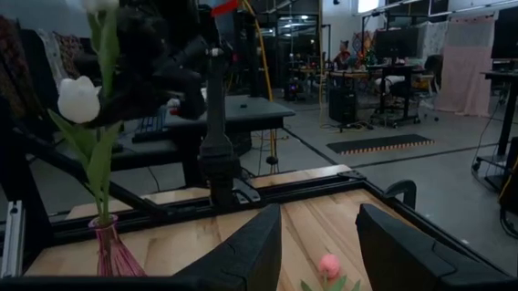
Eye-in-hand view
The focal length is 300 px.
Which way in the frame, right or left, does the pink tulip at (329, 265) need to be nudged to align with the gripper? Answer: left
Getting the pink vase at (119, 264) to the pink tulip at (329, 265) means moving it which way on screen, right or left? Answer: right
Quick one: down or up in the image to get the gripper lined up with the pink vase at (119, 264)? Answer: down
